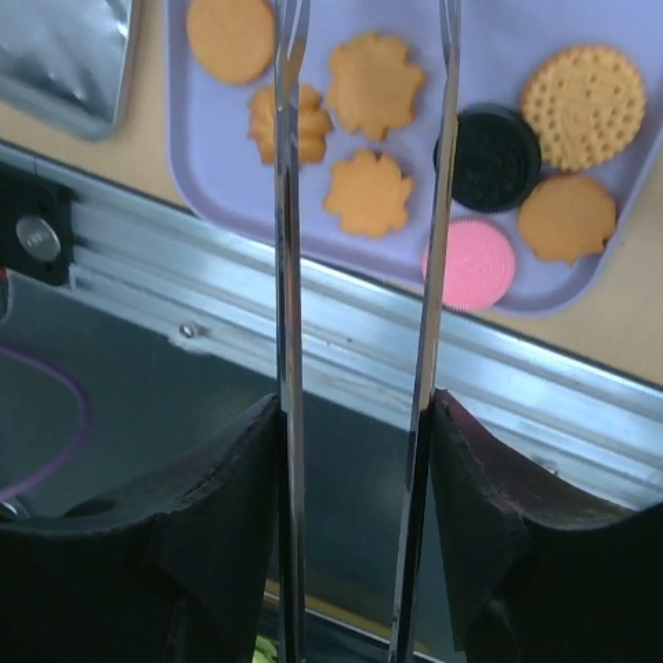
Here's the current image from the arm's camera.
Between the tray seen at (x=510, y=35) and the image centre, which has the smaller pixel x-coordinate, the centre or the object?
the centre
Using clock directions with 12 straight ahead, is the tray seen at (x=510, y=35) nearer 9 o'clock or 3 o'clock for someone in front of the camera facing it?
9 o'clock
